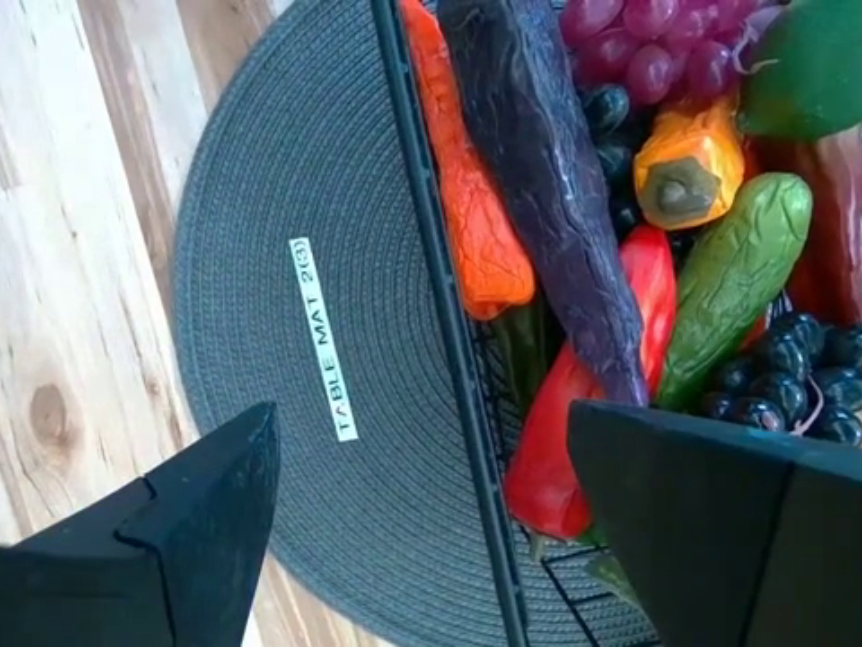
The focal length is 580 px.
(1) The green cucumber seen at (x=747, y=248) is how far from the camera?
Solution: 8.3 inches
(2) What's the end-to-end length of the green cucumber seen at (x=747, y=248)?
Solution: 3.2 inches
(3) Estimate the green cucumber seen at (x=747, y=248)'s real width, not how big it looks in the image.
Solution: 1.2 inches
